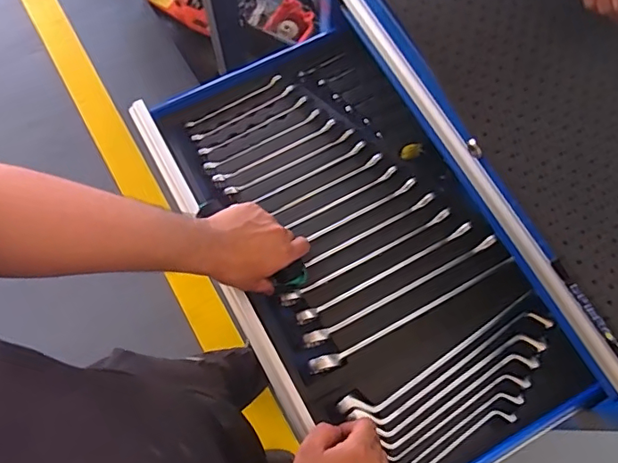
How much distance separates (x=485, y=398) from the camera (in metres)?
0.600

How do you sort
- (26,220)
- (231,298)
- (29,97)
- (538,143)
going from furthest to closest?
1. (29,97)
2. (231,298)
3. (538,143)
4. (26,220)

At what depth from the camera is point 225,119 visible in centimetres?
72.6

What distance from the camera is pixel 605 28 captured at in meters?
0.582

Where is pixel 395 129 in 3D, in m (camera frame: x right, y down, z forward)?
(0.121, -0.139, 0.732)

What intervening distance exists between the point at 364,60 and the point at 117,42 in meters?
1.387

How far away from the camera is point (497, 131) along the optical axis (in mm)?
537

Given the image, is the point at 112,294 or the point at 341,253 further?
the point at 112,294

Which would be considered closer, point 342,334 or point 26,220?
point 26,220

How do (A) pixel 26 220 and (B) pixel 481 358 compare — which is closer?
(A) pixel 26 220

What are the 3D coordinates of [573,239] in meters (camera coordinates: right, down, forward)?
(0.257, 0.009, 0.499)

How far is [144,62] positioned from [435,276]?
5.018ft

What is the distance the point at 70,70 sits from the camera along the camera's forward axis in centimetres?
180.7

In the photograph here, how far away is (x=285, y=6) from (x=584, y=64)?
1303 mm

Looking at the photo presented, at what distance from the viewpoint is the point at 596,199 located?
514 mm

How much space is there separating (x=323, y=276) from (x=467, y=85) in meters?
0.271

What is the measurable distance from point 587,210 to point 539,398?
0.235 meters

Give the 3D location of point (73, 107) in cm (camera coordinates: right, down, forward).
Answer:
(-79.6, -41.2, 180.9)

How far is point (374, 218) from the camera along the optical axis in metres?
0.674

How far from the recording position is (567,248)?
0.496m

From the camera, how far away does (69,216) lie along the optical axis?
1.360 feet

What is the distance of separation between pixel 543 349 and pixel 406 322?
0.169 m

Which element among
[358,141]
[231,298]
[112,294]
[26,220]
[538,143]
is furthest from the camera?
[112,294]
